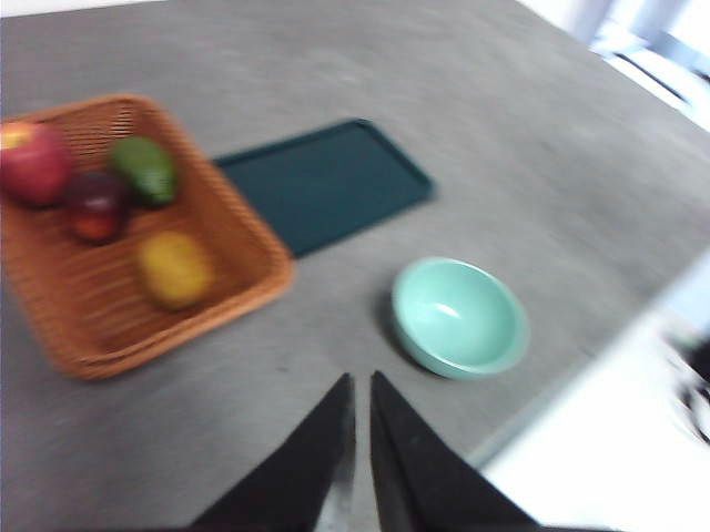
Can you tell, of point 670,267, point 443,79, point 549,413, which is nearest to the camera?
point 549,413

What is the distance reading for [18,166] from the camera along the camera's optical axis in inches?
16.95

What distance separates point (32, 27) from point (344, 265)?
1.787 feet

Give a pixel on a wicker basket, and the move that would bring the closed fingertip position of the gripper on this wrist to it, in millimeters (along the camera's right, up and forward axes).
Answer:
(67, 311), offset (-241, -7, 287)

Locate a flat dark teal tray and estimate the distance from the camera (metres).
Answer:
[323, 183], 0.601 metres

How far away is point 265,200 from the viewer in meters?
0.564

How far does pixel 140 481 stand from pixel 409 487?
1.176 feet

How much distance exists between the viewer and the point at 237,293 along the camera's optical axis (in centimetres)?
47.2

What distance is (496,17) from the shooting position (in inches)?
39.67

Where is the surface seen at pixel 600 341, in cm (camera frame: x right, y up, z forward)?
(25.6, -8.2, 54.6)

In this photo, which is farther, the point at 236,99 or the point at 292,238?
the point at 236,99

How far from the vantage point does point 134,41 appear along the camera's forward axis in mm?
698

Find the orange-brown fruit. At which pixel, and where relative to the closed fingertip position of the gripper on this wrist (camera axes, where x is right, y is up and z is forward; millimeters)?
(173, 269), offset (-160, 27, 299)

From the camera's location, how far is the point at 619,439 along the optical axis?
47.4cm

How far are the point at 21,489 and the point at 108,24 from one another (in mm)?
624

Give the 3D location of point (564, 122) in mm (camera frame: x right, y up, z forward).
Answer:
(323, 232, 815)

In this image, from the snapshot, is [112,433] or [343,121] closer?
[112,433]

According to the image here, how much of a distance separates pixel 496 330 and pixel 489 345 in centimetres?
1.6

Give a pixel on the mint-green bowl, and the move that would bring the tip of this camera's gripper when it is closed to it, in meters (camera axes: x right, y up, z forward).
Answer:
(460, 316), offset (0.099, -0.022, 0.393)

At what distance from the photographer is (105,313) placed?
43.2 cm

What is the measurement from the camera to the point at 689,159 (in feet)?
2.718
